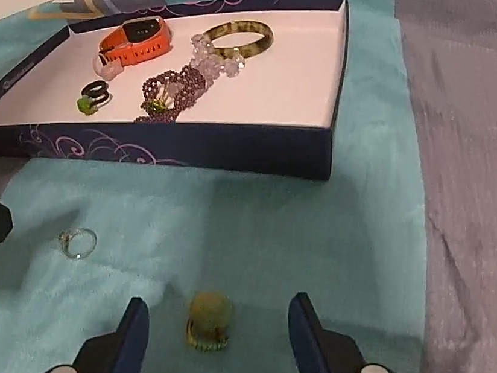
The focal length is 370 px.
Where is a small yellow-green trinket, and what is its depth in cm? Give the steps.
Location: (208, 315)
Edges: (188, 318), (230, 324)
Span in the image = √((230 − 188)² + (324 − 318)²) = 42 px
Real span ≈ 1.6 cm
Distance = focal length × real span / span in the image = 370 × 1.6 / 42 = 14.1 cm
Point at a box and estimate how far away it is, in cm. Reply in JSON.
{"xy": [279, 136], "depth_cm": 16.1}
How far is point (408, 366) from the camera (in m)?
0.109
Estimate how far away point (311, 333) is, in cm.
9.4
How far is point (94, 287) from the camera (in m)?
0.162
